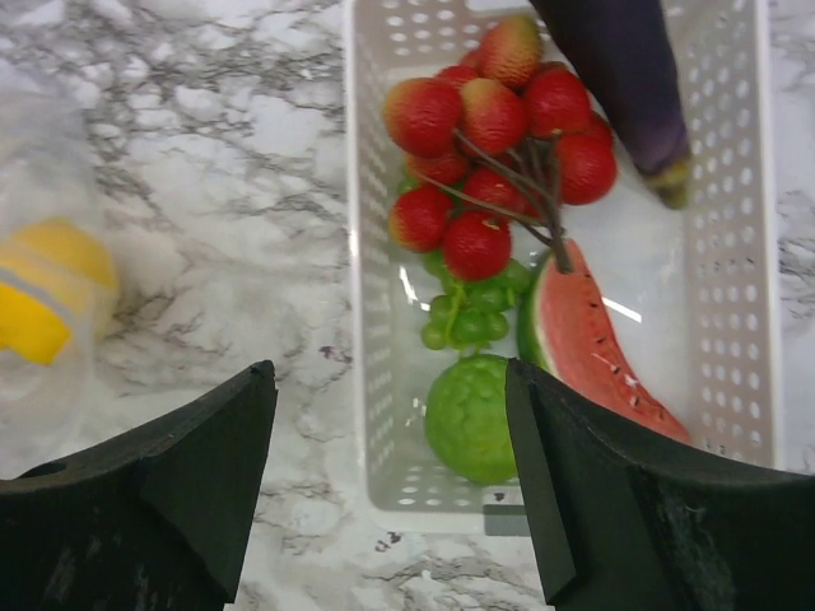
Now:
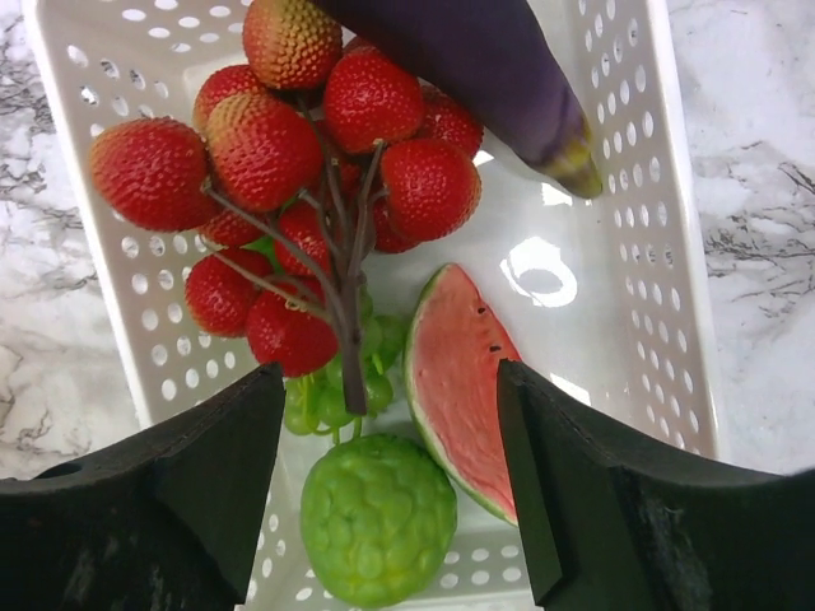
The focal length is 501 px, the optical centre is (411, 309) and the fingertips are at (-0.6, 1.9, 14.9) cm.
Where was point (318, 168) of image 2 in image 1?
[522, 137]
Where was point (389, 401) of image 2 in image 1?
[504, 334]
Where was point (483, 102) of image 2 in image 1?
[631, 119]
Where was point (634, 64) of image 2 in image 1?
[738, 109]
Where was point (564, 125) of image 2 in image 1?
[677, 148]
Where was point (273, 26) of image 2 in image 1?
[510, 42]
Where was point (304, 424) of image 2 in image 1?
[446, 336]
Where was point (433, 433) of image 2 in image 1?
[548, 353]
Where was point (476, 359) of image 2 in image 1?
[581, 309]
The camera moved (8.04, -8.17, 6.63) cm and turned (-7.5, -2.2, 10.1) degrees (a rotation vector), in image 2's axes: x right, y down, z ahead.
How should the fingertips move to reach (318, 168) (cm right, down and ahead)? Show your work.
In image 1: (522, 137)
Lens distortion: small
Without the rotation = (522, 137) rotated by (7.5, 2.2, -10.1) degrees = (509, 38)
Shift in x = 509 − 318 = 191 px
Pixels from centre = 509 − 411 = 98 px
Depth = (focal length × move right − pixels from centre × move ahead) / shift = (501 × 8.04 − 98 × 6.63) / 191 = (4028.04 − 649.74) / 191 = 3378.3 / 191 = 17.7 cm
Right of the camera = (x − centre x) × depth / focal length = (318 − 411) × 17.7 / 501 = -3.3 cm
Down from the camera = (y − centre y) × depth / focal length = (168 − 309) × 17.7 / 501 = -5.0 cm
From the fingertips = (right, down, depth) − fingertips = (-3.3, -5.0, 17.7) − (-0.6, 1.9, 14.9) = (-2.7, -6.9, 2.8) cm
Between the fingers? no
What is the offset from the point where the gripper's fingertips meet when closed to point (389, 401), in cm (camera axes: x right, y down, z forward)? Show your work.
In image 1: (504, 334)
Lens distortion: small
Without the rotation = (504, 334) rotated by (7.5, 2.2, -10.1) degrees = (522, 250)
Shift in y = 250 − 401 = -151 px
Pixels from centre = 250 − 309 = -59 px
Depth = (focal length × move down − pixels from centre × move ahead) / shift = (501 × (-8.17) − (-59) × 6.63) / (-151) = (-4093.17 − (-391.17)) / (-151) = -3702 / (-151) = 24.5 cm
Right of the camera = (x − centre x) × depth / focal length = (389 − 411) × 24.5 / 501 = -1.1 cm
Down from the camera = (y − centre y) × depth / focal length = (401 − 309) × 24.5 / 501 = 4.5 cm
From the fingertips = (right, down, depth) − fingertips = (-1.1, 4.5, 24.5) − (-0.6, 1.9, 14.9) = (-0.5, 2.6, 9.6) cm
Between the fingers? no
